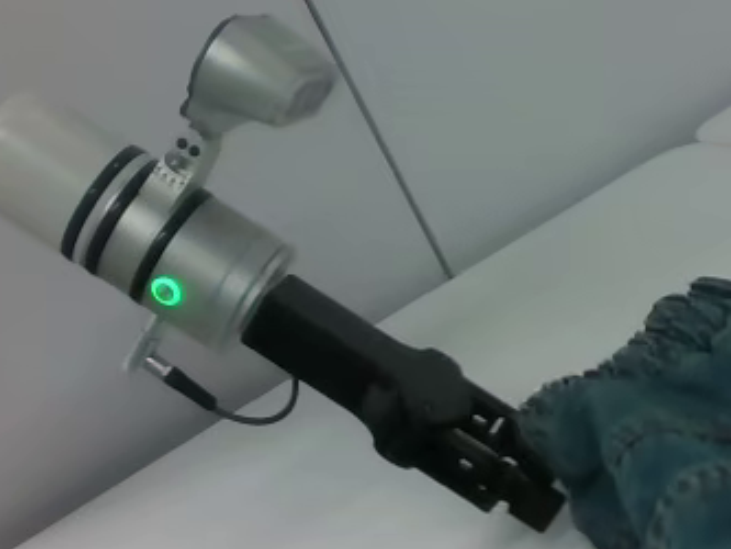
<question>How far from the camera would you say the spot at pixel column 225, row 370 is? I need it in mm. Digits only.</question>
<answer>901</answer>
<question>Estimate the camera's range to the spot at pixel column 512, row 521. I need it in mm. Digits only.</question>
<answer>591</answer>
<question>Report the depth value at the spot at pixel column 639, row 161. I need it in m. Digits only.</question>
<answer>0.959</answer>
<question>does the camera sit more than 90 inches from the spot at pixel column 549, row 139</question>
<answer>no</answer>
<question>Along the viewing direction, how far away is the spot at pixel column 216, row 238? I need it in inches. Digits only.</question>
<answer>21.8</answer>
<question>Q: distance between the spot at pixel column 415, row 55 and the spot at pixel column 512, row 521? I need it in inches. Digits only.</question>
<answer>15.5</answer>
